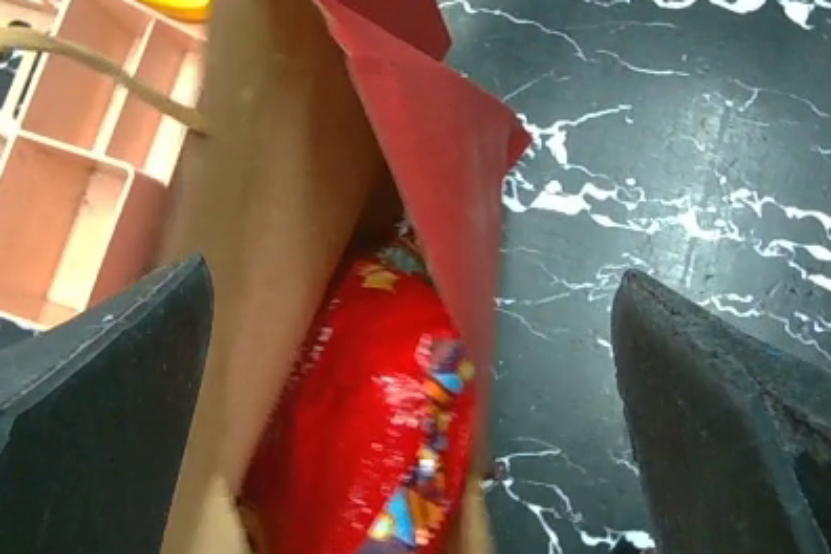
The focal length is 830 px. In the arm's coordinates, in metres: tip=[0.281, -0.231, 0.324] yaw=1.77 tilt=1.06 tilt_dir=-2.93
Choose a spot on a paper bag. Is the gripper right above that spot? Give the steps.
Paper bag: at (299, 198)
Spot straight below the gripper: (422, 326)
Offset right in the picture ≈ -0.037 m
Offset up in the picture ≈ 0.035 m
Picture right, in the arm's axes = (cos(yaw), sin(yaw)) = (cos(1.77), sin(1.77)) = (-0.198, 0.980)
Picture up, in the arm's axes = (-sin(yaw), cos(yaw)) = (-0.980, -0.198)
Move = offset right × picture right + offset up × picture up = -0.037 × (-0.198, 0.980) + 0.035 × (-0.980, -0.198) = (-0.027, -0.043) m
New position = tip + move = (0.281, -0.231) + (-0.027, -0.043) = (0.254, -0.274) m
Distance to move = √((-0.027)² + (-0.043)²) = 0.051 m
Lined up (within 0.02 m)? 0.051 ≥ 0.02, so no
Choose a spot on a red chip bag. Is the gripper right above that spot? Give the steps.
Red chip bag: at (341, 536)
Spot straight below the gripper: (422, 326)
Offset right in the picture ≈ -0.021 m
Offset up in the picture ≈ -0.066 m
Picture right, in the arm's axes = (cos(yaw), sin(yaw)) = (cos(1.77), sin(1.77)) = (-0.198, 0.980)
Picture up, in the arm's axes = (-sin(yaw), cos(yaw)) = (-0.980, -0.198)
Move = offset right × picture right + offset up × picture up = -0.021 × (-0.198, 0.980) + (-0.066) × (-0.980, -0.198) = (0.069, -0.008) m
New position = tip + move = (0.281, -0.231) + (0.069, -0.008) = (0.350, -0.239) m
Distance to move = √(0.069² + (-0.008)²) = 0.069 m
Lined up (within 0.02 m)? 0.069 ≥ 0.02, so no
